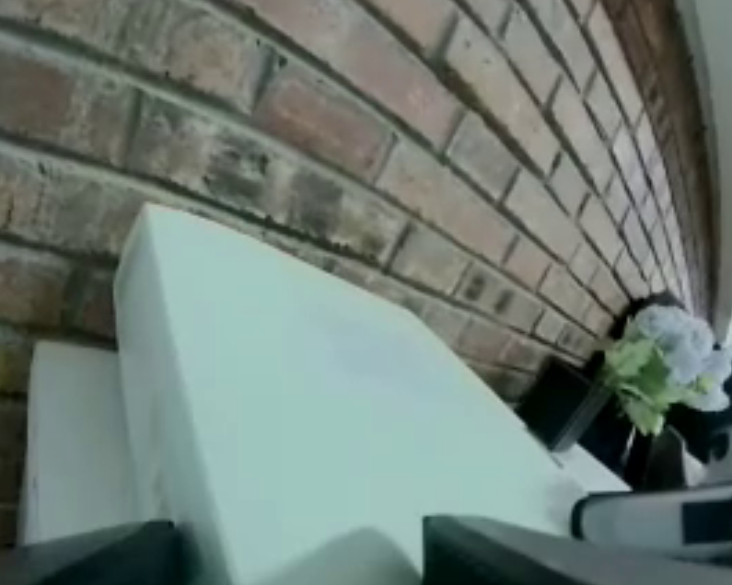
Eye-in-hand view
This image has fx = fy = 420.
Calculate the distance from the point at 567,282 to the point at 551,59. Measure in centimetres. Leave out the unit. 34.8
I wonder if the point at 401,467 is further away from the camera than the point at 145,45. Nope.
Along the camera's optical axis, how much farther is the point at 567,282 than the point at 551,59? Measure in centimetres. Leave out the unit. 23.8
Quick one: depth of the point at 269,498? Measure in centimetres. Leave out the unit. 9.0
Depth reading at the point at 459,285? Measure in centimetres. Leave out the unit. 46.9
How far apart, point to point, are the point at 401,467 and the point at 570,169? Measure in centimetres. Leave out the unit. 50.8
